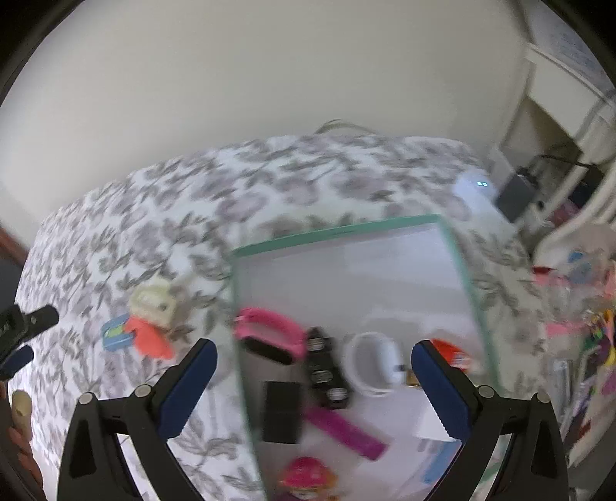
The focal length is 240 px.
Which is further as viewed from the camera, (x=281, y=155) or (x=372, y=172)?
(x=281, y=155)

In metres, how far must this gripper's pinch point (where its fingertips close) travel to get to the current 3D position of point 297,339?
0.067

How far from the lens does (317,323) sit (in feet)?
0.728

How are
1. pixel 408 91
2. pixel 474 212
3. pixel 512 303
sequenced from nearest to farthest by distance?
1. pixel 512 303
2. pixel 474 212
3. pixel 408 91

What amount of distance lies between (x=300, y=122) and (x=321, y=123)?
38 mm

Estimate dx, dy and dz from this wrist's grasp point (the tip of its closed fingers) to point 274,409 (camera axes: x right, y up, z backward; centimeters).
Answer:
(-2.9, -6.7, -2.6)

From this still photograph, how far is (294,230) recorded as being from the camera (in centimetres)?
27.1

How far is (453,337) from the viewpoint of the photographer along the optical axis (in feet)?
0.670

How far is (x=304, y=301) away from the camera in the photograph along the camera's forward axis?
9.15 inches

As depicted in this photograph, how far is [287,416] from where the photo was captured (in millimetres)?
152

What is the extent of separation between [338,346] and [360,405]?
0.060 meters

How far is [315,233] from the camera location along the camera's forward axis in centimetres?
23.5

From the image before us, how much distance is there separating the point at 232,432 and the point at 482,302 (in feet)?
0.982

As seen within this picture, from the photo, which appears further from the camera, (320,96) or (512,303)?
(320,96)

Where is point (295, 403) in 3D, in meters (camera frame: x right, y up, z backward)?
(-0.013, -0.098, -0.157)

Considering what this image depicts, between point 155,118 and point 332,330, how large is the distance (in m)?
0.476

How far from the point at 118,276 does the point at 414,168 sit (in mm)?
471

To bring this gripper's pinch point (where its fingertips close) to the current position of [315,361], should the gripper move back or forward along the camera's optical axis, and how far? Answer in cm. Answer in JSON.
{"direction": "forward", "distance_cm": 4.9}

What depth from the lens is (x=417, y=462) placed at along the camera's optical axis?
15.3 cm

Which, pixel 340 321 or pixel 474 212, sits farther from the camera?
pixel 474 212

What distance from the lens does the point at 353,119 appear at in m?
0.358

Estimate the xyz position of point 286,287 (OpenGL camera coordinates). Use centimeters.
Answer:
(-2.6, -1.6, -24.0)

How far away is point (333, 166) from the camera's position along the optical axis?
31.5 centimetres

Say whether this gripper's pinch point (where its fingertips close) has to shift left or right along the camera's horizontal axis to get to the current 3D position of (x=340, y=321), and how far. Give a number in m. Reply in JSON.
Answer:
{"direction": "right", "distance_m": 0.026}

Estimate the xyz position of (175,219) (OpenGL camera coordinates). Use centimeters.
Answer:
(-19.6, 7.4, -29.5)

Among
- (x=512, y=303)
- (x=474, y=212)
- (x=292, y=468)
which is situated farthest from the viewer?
(x=474, y=212)

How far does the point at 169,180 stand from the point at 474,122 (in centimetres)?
59.3
